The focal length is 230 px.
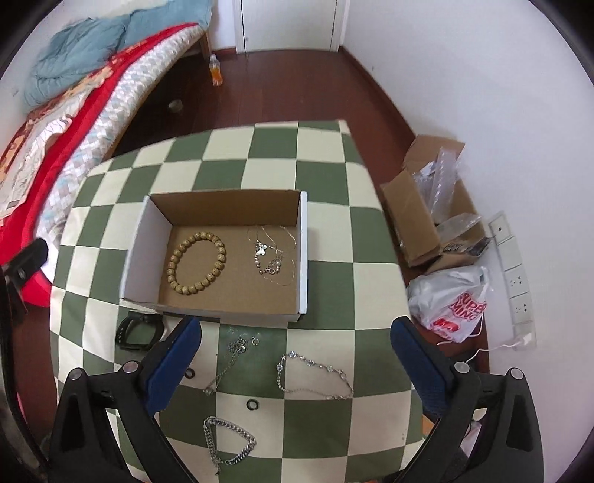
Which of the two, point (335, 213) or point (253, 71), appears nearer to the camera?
point (335, 213)

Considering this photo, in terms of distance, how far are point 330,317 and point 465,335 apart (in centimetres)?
65.3

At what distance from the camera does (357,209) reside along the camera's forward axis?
0.993ft

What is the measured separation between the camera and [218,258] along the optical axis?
26.0cm

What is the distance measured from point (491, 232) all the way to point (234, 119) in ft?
4.10

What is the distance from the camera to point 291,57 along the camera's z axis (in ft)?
4.60

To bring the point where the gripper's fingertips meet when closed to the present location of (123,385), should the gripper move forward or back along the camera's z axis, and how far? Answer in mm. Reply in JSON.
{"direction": "back", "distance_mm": 78}

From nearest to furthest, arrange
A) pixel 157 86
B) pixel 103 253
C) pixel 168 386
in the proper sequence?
1. pixel 168 386
2. pixel 103 253
3. pixel 157 86

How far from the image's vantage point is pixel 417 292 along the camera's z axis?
640 millimetres

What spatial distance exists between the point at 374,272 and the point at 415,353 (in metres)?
0.20

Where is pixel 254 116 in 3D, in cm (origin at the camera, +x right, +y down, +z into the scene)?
(-21.2, -70.8, 102.8)

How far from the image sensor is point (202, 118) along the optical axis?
3.356 feet

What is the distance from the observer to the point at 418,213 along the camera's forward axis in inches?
24.69

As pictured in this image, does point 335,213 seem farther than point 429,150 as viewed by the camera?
No

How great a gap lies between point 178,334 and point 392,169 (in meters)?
1.06

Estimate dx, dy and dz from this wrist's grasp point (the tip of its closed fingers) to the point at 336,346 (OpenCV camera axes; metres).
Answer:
(0.044, 0.068, 0.107)

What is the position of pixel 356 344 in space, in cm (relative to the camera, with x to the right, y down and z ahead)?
(6.9, 10.4, 23.7)

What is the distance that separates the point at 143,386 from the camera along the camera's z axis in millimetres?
56

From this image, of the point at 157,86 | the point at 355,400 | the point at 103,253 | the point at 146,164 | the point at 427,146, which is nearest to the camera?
the point at 355,400

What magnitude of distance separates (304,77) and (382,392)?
1.70 metres

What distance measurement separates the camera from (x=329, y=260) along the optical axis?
0.27 meters

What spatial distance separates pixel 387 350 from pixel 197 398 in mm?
227

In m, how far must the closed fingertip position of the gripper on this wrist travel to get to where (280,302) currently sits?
0.13

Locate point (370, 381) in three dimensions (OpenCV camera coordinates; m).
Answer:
(0.085, 0.146, 0.221)

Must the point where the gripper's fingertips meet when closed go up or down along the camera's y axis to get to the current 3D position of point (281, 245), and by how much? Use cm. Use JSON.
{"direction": "up", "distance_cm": 4.5}

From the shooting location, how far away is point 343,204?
30.5 cm

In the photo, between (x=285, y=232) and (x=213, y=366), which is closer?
(x=213, y=366)
